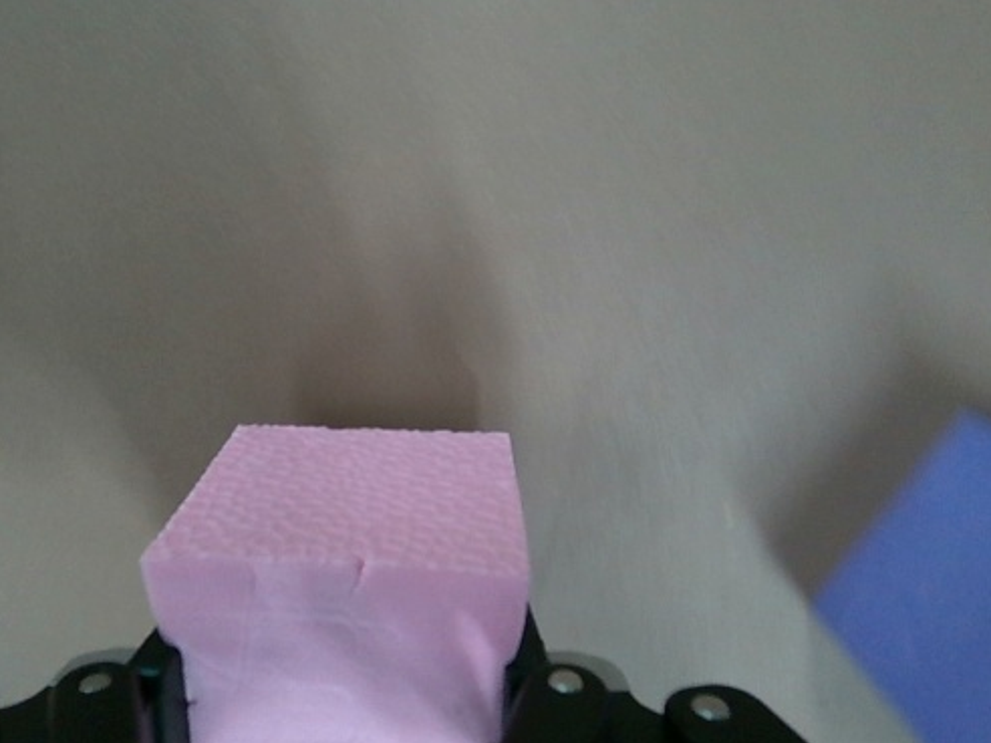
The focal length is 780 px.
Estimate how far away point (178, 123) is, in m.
0.170
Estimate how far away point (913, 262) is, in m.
0.172
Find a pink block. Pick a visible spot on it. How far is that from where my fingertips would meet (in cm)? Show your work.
Where the fingertips would meet: at (356, 640), depth ≈ 16.4 cm
Pink block: at (339, 572), depth ≈ 12.1 cm
Forward = object depth - fingertip depth = 12.1 - 16.4 = -4.3 cm
Right of the fingertips ≈ 0.0 cm
Down from the fingertips ≈ -2.7 cm
Distance = √(forward² + right² + down²) = √((-4.3)² + 0.0² + (-2.7)²) = 5.1 cm
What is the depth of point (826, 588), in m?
0.192
